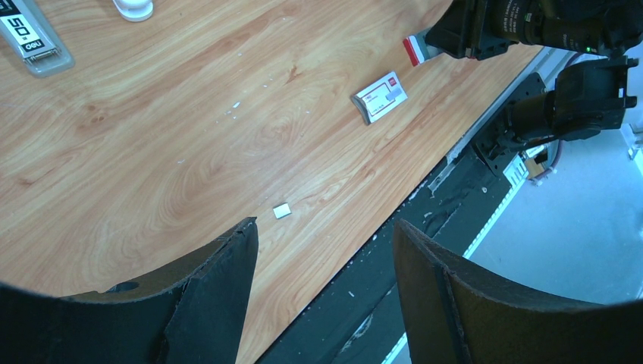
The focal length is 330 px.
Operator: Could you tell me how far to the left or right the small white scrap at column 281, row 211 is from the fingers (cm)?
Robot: left: 5 centimetres
